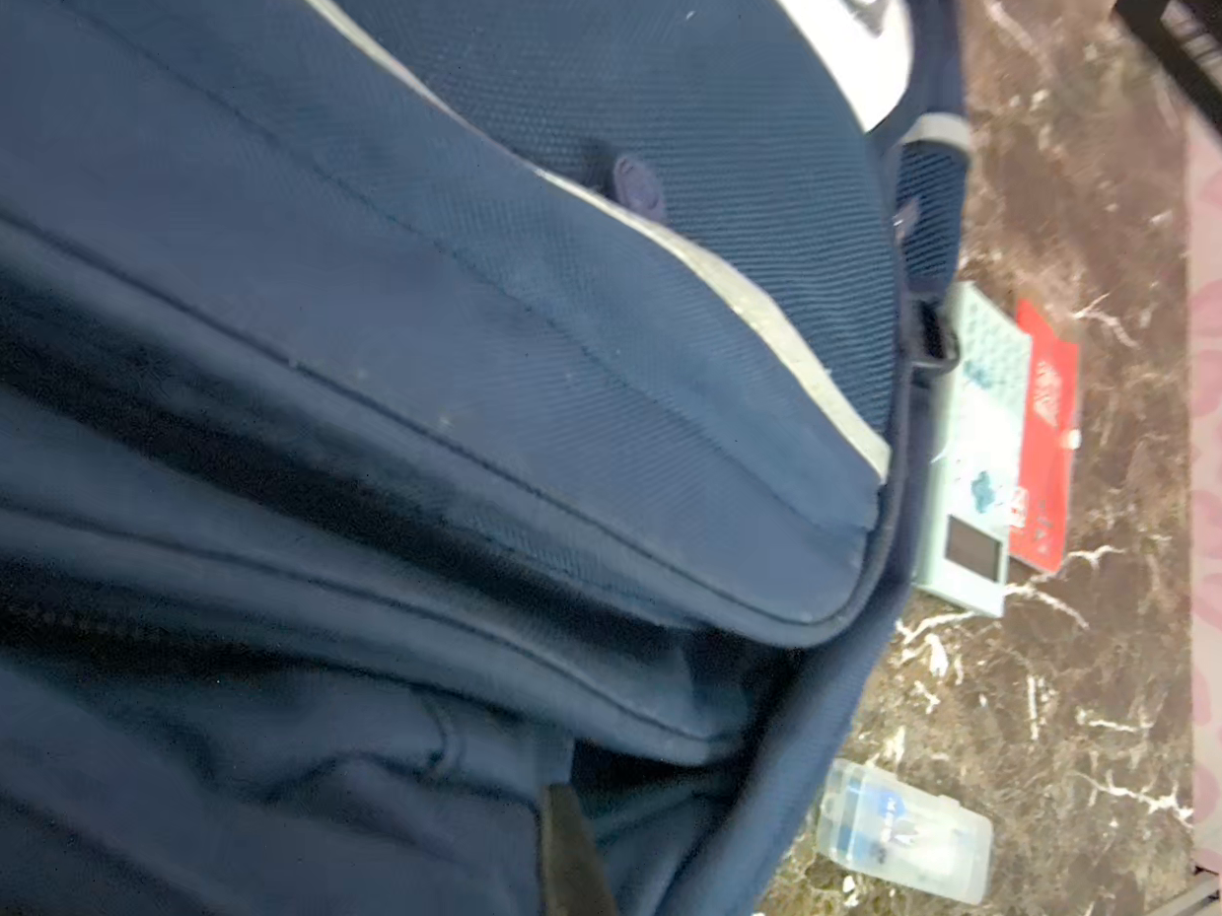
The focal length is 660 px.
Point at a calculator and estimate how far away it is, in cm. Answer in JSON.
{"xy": [972, 508], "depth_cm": 36.4}
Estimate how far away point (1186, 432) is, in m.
0.586
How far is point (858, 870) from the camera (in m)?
0.302
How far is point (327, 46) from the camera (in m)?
0.093
